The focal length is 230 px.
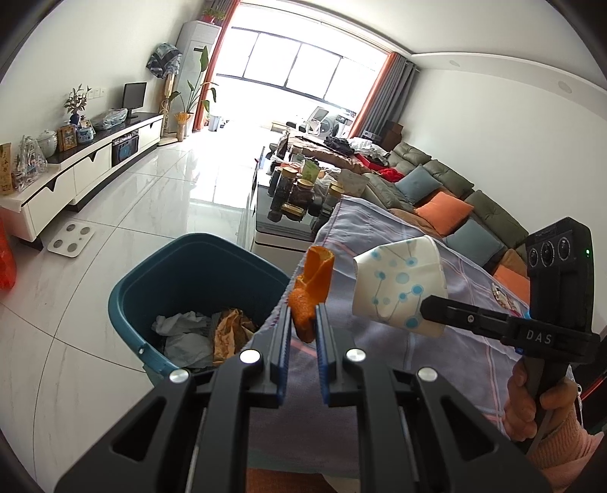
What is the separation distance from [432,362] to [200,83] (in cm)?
331.9

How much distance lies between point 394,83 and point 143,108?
132.88 inches

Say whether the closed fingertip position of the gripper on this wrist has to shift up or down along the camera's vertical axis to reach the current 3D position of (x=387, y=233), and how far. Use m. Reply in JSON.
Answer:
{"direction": "up", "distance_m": 0.067}

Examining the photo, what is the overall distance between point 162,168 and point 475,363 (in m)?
2.29

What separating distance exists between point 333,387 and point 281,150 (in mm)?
1573

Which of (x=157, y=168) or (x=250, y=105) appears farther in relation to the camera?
(x=250, y=105)

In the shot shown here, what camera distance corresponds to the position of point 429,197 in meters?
1.91

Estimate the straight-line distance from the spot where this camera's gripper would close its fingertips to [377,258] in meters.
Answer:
0.08

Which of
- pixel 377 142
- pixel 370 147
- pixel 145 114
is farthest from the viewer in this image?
pixel 377 142

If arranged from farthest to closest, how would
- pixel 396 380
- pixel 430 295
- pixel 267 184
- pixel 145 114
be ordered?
1. pixel 145 114
2. pixel 267 184
3. pixel 430 295
4. pixel 396 380

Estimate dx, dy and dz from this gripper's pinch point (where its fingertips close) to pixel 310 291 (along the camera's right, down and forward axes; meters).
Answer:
(0.003, -0.012, 0.005)

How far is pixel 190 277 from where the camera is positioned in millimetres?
297

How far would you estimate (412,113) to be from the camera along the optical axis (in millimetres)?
2740

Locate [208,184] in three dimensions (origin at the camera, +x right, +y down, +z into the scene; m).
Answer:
(-0.794, -0.551, 1.736)

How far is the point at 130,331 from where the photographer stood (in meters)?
0.15

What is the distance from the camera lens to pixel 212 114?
2971mm

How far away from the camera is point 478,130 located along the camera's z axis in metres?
1.70

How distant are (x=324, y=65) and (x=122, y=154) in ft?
12.96

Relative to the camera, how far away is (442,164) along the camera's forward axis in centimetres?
199.4

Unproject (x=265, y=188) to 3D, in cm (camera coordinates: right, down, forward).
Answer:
(-19.5, -31.2, 109.7)

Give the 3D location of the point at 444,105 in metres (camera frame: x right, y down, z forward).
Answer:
(1.780, -1.885, 2.160)

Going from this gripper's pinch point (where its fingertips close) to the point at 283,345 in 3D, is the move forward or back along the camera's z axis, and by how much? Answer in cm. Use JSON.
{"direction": "back", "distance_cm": 4.4}

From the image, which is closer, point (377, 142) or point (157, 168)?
point (157, 168)

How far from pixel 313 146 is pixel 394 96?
187.8 cm

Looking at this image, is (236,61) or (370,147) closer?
(370,147)

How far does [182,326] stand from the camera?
263 mm

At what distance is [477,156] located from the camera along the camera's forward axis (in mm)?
1741
